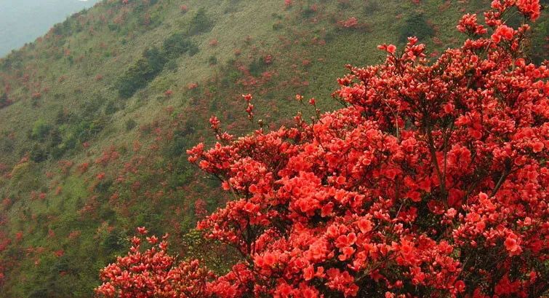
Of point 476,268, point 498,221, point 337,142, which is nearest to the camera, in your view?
point 498,221

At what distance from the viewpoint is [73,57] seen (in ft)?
183

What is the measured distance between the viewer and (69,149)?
41469 mm

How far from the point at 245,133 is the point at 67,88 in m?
31.4

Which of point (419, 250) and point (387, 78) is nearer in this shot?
point (419, 250)

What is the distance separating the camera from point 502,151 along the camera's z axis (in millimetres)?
4750

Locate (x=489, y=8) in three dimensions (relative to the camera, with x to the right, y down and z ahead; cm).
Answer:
(1822, -1188, 3316)

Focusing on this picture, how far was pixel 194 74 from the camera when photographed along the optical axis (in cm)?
4206

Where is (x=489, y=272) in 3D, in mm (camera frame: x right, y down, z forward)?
(2775, 1599, 5066)

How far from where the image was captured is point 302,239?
15.8 feet

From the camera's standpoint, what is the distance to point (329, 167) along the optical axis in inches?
240

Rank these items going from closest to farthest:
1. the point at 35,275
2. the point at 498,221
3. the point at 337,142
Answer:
the point at 498,221 → the point at 337,142 → the point at 35,275

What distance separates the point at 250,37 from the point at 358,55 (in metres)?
13.7

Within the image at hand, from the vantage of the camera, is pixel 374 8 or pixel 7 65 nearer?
pixel 374 8

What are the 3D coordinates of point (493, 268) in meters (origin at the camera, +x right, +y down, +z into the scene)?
(2.84, 1.55, 5.08)

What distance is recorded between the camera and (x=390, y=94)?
594 cm

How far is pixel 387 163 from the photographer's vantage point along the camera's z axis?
5.30 metres

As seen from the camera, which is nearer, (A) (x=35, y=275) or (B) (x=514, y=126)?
(B) (x=514, y=126)

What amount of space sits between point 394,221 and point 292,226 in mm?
1613

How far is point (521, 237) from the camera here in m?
4.26

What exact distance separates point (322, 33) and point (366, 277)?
37766 millimetres

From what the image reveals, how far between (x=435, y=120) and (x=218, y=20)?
49.3 meters

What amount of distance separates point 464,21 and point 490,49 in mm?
691
